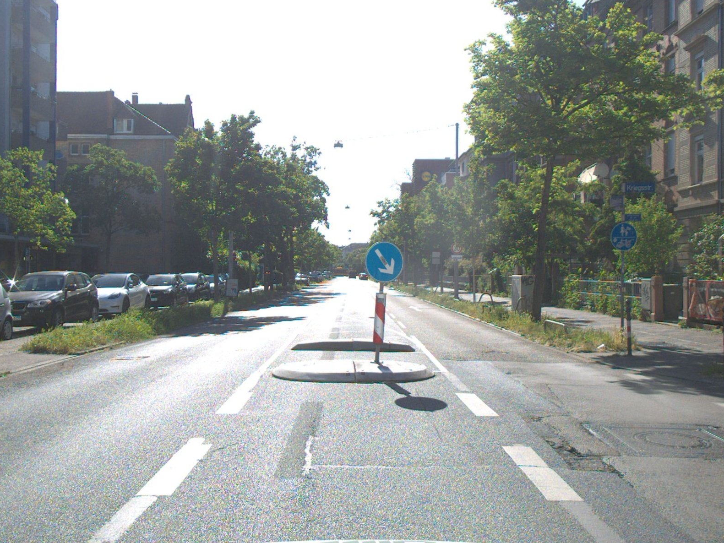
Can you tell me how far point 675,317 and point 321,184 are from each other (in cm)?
4853

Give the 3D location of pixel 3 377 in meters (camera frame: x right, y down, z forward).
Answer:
(-5.55, 1.57, 11.32)

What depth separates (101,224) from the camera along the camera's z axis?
5324cm

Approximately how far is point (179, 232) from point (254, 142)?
121 ft

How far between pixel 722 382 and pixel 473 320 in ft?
49.4

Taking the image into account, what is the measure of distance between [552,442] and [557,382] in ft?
13.4

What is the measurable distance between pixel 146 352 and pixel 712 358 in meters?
10.9

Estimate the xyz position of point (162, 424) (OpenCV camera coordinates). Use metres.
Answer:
(-2.06, 1.50, 7.57)

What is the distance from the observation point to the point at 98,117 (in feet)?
225

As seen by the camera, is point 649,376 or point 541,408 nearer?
point 541,408

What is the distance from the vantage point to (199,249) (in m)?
70.3

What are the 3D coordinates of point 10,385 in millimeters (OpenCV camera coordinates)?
(-4978, 1543, 10339)

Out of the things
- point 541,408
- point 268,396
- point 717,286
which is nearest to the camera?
point 541,408

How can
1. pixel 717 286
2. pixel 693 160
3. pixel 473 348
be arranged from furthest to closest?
pixel 693 160, pixel 717 286, pixel 473 348

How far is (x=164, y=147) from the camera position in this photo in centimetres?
6649

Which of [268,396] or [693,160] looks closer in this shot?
[268,396]

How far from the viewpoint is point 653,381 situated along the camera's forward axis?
11161 mm

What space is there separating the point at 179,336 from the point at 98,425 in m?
12.3

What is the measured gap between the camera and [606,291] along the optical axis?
28835mm

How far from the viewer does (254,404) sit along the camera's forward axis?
871 centimetres

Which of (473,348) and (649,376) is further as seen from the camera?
(473,348)

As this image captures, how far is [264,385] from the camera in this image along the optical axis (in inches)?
405

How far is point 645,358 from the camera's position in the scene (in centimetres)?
1396
